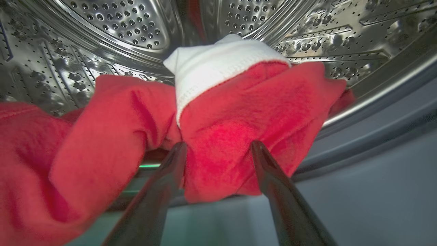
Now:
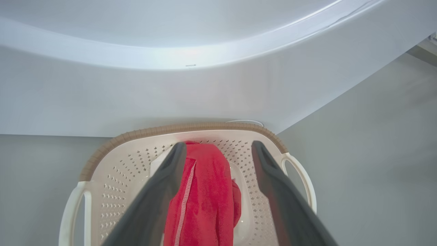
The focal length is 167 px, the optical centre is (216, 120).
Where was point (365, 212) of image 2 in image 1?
out of view
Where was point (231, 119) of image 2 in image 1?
out of view
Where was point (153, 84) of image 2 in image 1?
out of view
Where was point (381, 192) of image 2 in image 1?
out of view
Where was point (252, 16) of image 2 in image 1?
out of view
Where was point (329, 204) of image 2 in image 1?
out of view
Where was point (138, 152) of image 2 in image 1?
out of view
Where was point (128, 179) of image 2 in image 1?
out of view
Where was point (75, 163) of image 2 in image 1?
out of view
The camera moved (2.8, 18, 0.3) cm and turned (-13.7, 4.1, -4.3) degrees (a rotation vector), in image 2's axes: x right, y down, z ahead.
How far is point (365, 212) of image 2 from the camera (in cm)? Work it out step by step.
Same point in image 1: out of view, so can't triangulate
Estimated depth ≈ 44.8 cm
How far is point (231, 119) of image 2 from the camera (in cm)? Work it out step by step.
Same point in image 1: out of view, so can't triangulate
Estimated depth ≈ 29.8 cm
